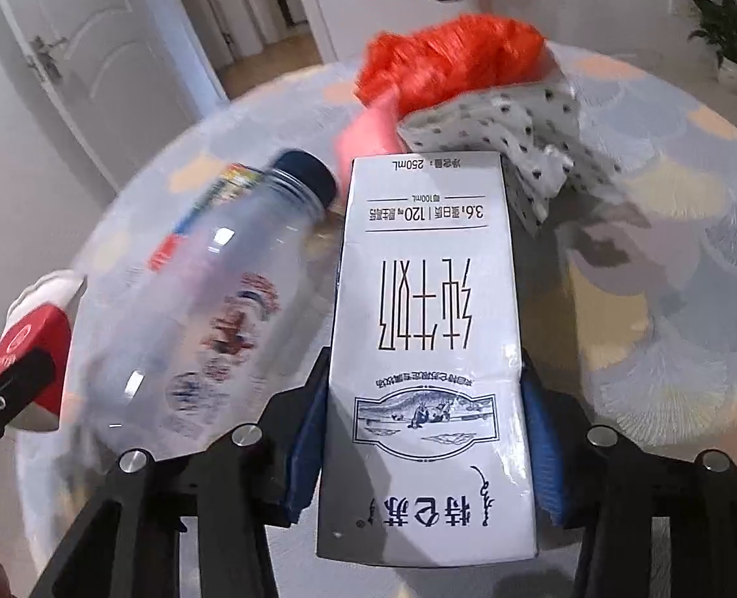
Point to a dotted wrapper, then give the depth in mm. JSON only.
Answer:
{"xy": [506, 133], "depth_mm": 122}

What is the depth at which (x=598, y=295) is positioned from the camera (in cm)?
14.8

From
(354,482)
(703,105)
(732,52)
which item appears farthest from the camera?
(732,52)

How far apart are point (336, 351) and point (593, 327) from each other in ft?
0.338

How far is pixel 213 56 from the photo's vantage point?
2616 millimetres

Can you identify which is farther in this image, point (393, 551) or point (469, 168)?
point (469, 168)

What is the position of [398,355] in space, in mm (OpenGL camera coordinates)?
(8, -15, -108)

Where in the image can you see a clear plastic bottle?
(213, 309)

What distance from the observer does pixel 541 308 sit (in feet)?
0.509

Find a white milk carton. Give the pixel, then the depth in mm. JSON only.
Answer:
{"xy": [428, 361], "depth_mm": 106}

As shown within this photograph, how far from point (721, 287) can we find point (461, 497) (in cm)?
14.3

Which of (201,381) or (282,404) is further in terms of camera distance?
(201,381)

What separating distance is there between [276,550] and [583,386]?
0.139 m

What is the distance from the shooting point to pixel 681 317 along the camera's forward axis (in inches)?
5.04

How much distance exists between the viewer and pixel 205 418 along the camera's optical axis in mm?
158

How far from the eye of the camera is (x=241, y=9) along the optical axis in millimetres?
2396

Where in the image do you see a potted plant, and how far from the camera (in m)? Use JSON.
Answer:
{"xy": [734, 29], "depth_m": 0.836}

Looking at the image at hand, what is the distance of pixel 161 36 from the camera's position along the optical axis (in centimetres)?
147.3

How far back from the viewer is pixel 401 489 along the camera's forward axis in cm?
9.3

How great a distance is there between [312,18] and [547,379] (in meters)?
1.802

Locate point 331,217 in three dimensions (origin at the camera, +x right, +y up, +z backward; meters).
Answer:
(-0.021, 0.045, -0.220)
